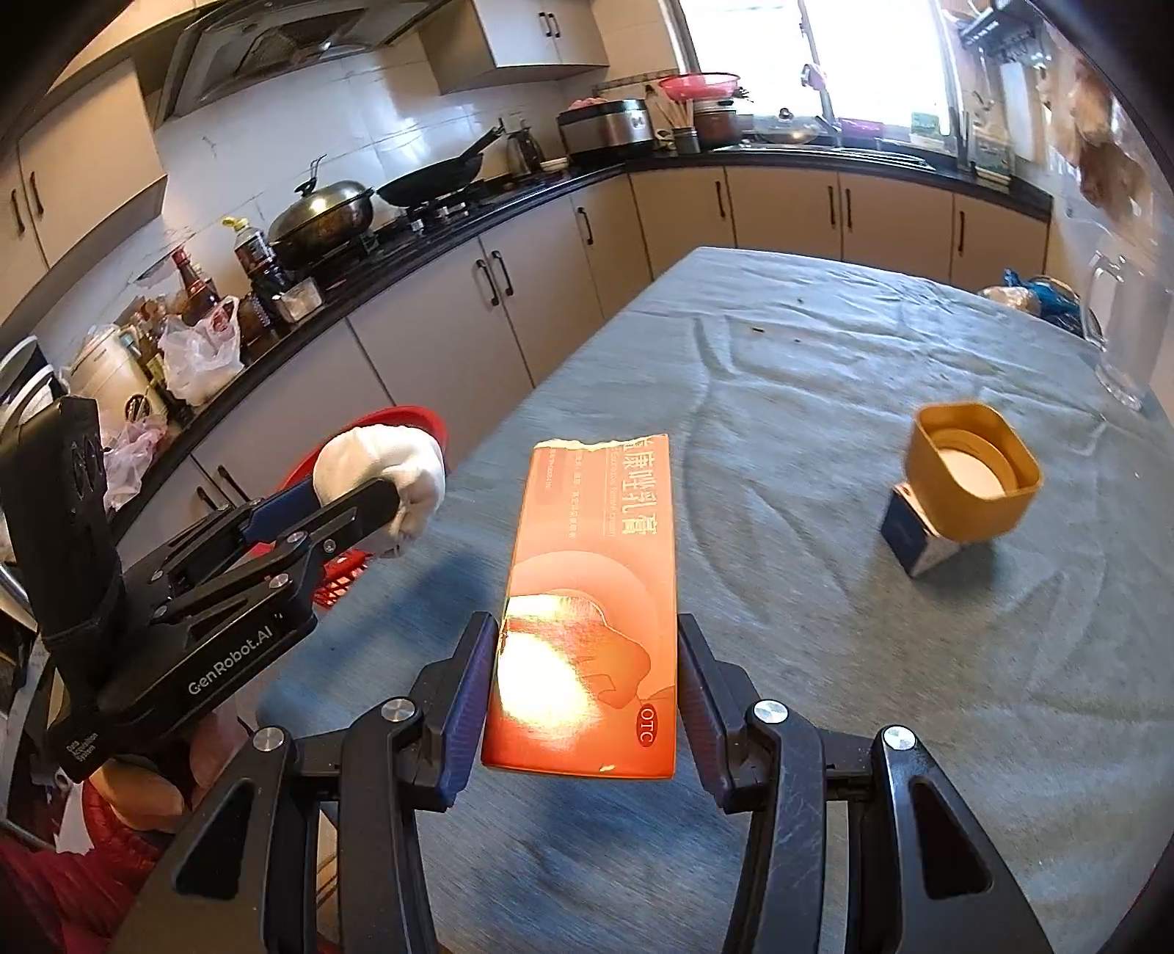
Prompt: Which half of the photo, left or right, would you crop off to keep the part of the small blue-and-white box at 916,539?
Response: left

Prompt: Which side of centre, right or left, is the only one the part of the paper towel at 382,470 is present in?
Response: left

